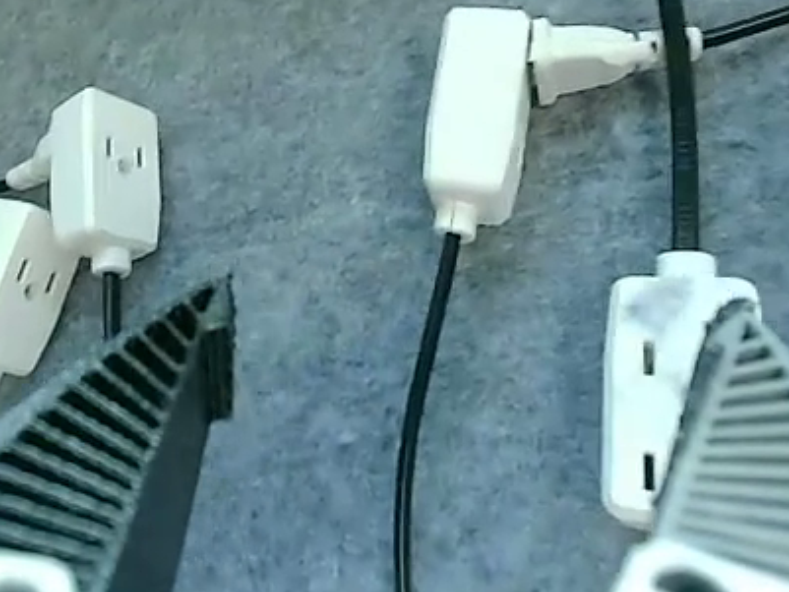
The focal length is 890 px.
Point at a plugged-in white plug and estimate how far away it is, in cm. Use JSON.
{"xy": [18, 309], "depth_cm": 29.7}
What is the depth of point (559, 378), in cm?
22.1
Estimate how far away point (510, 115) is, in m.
0.23
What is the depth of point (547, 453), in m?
0.21
